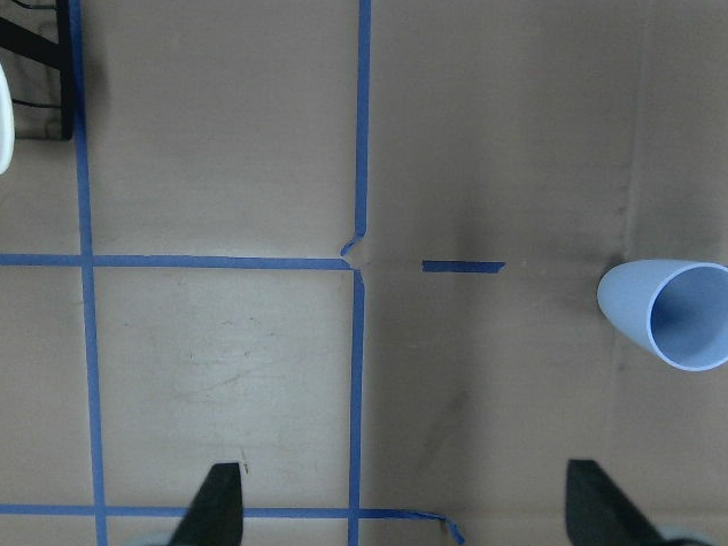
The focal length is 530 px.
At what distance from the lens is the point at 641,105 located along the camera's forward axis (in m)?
0.455

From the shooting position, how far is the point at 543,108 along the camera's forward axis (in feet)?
1.490

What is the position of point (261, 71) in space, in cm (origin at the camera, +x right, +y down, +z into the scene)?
(-8.6, -16.9, 44.7)

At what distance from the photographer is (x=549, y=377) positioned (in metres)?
0.490

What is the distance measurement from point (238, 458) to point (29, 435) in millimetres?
193

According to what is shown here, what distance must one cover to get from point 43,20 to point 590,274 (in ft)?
1.682

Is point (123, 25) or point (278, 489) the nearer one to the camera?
point (123, 25)

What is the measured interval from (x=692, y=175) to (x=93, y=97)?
1.709 ft

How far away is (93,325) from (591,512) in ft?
1.503

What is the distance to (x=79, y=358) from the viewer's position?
481 millimetres

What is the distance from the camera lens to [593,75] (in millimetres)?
451

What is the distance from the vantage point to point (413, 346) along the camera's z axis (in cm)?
48.4

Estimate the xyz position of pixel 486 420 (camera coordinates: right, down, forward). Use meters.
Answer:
(0.114, 0.137, 0.495)

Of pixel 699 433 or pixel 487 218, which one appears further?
pixel 699 433

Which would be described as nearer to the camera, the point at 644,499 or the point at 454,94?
the point at 454,94

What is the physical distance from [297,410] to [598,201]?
12.97 inches

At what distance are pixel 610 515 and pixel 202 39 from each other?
1.477 ft

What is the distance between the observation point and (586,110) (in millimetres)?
455

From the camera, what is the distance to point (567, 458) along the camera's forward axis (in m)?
0.502

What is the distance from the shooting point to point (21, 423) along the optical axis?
1.604 feet

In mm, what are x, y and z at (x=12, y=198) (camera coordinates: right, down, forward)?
(-304, -64, 459)
